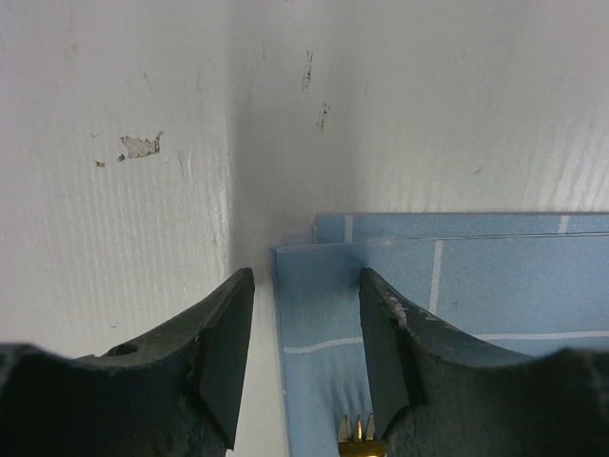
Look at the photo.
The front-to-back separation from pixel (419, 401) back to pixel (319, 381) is 100 mm.
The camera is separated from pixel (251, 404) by 175 mm.
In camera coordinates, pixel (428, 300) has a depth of 153 mm.
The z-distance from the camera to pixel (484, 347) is 73 mm.
